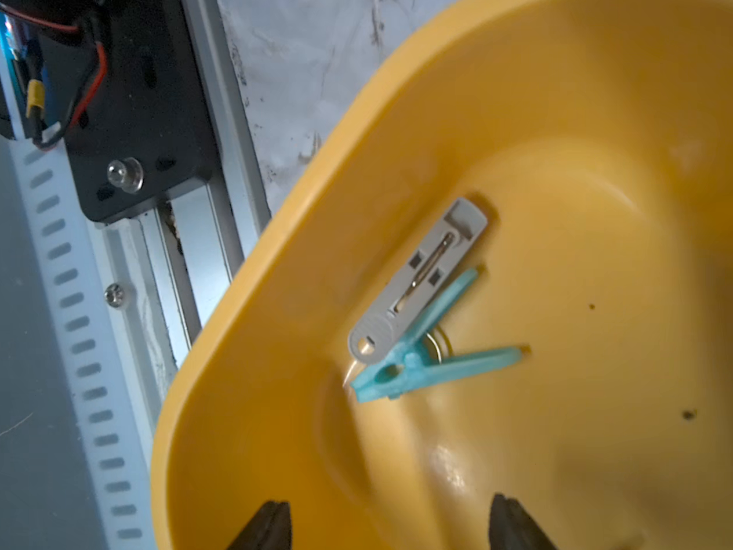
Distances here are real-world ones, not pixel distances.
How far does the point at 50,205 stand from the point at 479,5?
0.719ft

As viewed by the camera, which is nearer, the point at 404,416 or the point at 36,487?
the point at 404,416

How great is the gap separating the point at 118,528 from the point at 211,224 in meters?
0.150

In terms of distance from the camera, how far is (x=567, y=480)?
0.388 feet

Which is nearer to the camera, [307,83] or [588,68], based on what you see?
[588,68]

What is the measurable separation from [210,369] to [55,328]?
16.5 cm

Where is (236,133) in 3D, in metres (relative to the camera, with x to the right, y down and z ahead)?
(-0.052, -0.053, 0.165)

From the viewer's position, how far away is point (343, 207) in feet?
0.286

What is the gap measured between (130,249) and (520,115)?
169 millimetres

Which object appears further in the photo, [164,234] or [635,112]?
[164,234]

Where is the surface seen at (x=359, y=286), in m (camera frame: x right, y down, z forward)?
(-0.002, 0.004, 0.125)

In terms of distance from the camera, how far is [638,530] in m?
0.111

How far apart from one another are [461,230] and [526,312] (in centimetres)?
3.3

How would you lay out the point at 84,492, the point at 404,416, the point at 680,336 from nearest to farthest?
1. the point at 680,336
2. the point at 404,416
3. the point at 84,492

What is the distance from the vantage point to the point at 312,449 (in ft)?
0.457

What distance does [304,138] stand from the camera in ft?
0.502

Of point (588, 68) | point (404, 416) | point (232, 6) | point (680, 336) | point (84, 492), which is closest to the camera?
point (588, 68)

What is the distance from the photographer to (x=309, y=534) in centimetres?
12.5

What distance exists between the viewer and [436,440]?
0.438ft

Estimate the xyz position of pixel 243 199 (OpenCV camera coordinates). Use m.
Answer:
(-0.049, -0.028, 0.163)

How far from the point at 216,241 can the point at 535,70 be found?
5.27 inches

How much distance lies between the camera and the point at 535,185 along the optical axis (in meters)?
0.119

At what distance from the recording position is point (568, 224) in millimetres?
116
